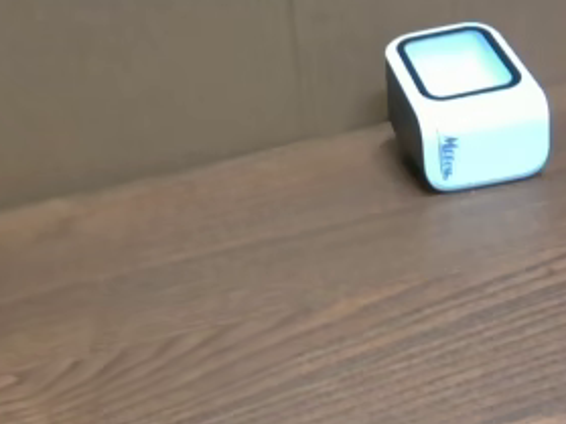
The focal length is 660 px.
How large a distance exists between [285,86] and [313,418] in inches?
14.52

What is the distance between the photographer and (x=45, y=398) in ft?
1.16

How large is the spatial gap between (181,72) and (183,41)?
2.7 centimetres

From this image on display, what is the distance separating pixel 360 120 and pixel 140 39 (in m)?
0.22

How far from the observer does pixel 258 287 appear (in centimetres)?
43.4

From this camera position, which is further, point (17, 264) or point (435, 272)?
point (17, 264)

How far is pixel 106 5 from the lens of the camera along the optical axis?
0.56m

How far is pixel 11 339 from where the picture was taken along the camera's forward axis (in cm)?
40.8

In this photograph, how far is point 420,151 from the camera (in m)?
0.51

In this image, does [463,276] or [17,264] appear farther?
[17,264]

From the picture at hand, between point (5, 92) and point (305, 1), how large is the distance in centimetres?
27.6

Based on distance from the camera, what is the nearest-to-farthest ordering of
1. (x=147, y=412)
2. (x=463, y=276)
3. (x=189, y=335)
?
(x=147, y=412), (x=189, y=335), (x=463, y=276)

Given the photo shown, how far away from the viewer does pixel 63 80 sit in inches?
22.52

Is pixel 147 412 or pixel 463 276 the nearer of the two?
pixel 147 412

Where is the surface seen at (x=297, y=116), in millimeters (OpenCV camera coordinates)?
(10, -89, 639)

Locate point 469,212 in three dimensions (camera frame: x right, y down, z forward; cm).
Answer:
(12.7, 0.1, 48.8)

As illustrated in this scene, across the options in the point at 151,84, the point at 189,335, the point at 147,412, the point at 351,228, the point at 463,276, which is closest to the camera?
the point at 147,412

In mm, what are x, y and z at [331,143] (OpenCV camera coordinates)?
(41, -62, 627)

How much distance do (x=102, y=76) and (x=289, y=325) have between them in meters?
0.31

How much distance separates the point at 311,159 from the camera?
0.60 meters

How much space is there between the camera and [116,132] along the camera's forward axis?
0.60 metres

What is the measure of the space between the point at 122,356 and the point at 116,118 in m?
0.28

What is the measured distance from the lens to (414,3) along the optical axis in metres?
0.62
